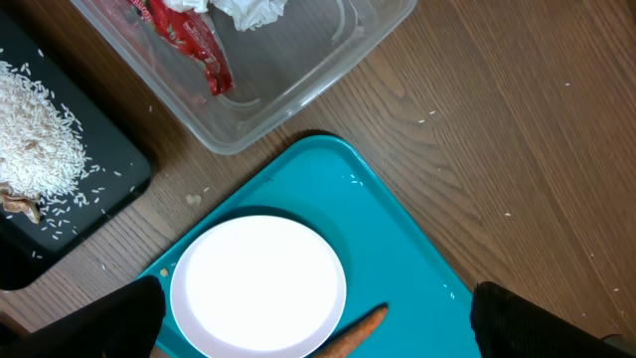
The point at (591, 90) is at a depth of 367 mm.
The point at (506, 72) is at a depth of 349 mm.
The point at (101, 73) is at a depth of 296 mm.
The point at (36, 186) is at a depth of 305 mm.
